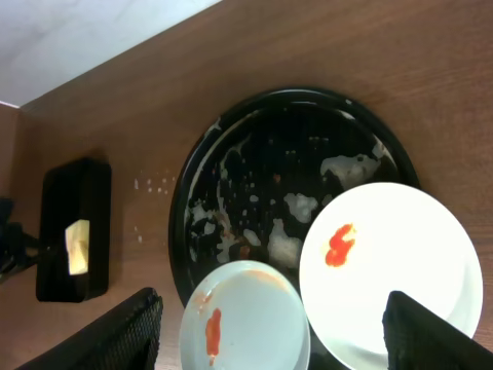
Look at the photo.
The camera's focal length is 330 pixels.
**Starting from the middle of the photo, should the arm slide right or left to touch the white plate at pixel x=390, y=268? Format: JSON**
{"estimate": "right"}

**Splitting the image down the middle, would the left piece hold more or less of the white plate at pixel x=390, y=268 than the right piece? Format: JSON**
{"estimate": "less"}

